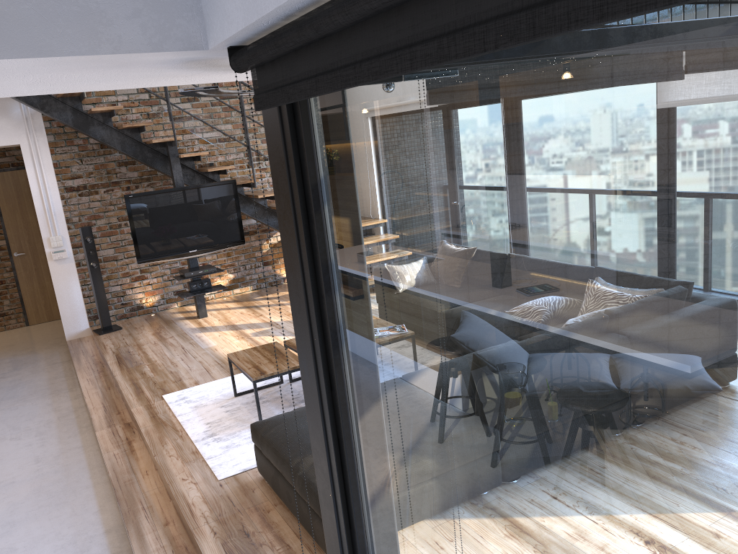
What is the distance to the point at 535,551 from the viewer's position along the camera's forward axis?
0.92 meters

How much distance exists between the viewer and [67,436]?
5.08 m

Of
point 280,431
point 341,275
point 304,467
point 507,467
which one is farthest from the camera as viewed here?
point 280,431

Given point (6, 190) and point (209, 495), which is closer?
point (209, 495)

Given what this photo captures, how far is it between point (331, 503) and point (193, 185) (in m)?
6.44

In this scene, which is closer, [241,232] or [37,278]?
[241,232]

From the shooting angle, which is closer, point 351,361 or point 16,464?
point 351,361

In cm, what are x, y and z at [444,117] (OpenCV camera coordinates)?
(10, -24, 89)

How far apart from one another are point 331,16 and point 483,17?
0.88 feet

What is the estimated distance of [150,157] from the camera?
282 inches

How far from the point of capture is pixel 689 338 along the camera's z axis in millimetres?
622

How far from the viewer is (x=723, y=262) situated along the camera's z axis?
0.57 meters

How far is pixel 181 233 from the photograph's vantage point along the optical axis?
698cm

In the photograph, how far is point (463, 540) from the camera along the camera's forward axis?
43.1 inches

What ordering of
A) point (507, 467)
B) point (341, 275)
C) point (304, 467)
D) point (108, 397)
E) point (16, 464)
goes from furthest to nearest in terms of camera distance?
point (108, 397)
point (16, 464)
point (304, 467)
point (341, 275)
point (507, 467)

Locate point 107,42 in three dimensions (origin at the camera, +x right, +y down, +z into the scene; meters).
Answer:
(-0.46, -0.43, 1.13)

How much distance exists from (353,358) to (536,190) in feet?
2.22

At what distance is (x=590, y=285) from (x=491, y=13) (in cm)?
31

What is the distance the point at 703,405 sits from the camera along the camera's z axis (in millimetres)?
624

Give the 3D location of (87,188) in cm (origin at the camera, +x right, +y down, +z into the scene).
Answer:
(-322, -112, 732)

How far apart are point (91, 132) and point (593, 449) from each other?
280 inches

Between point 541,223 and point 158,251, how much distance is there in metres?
6.62

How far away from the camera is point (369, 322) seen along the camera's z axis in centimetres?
124
